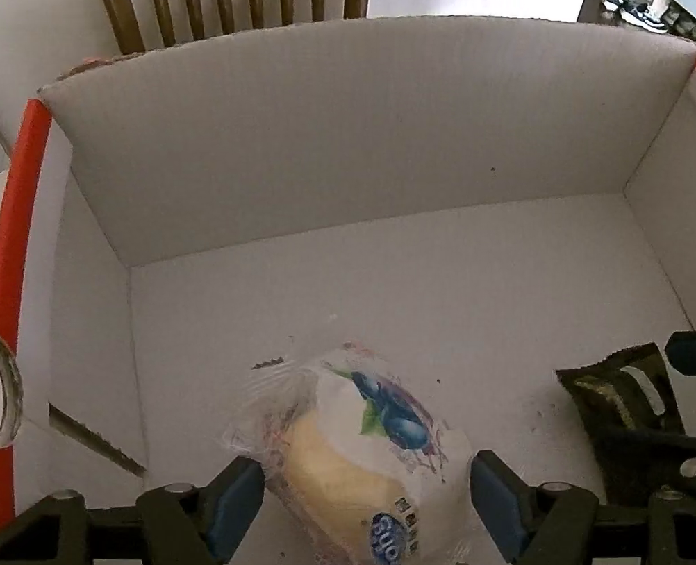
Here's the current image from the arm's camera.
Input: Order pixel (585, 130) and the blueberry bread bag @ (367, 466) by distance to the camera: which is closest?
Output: The blueberry bread bag @ (367, 466).
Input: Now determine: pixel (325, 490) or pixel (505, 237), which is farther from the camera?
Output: Pixel (505, 237).
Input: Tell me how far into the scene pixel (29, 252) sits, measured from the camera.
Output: Roughly 12.2 centimeters.
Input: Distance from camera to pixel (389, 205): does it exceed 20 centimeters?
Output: Yes.
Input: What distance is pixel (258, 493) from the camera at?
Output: Roughly 12.7 centimeters.
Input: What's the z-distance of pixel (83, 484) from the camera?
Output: Roughly 12.7 centimeters.
